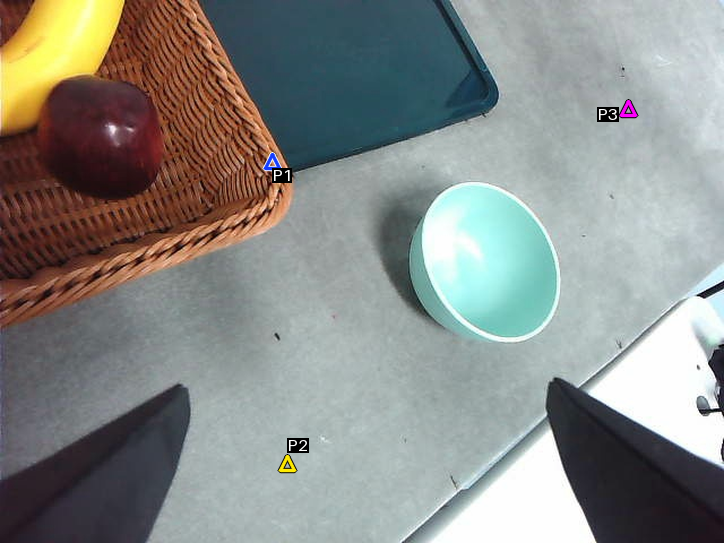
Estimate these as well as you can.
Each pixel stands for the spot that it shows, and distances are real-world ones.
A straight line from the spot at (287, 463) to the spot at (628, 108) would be 55.0 cm long.
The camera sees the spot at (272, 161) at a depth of 30.0 cm.
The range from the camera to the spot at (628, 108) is 60.4 cm.
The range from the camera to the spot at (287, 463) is 31.4 cm.
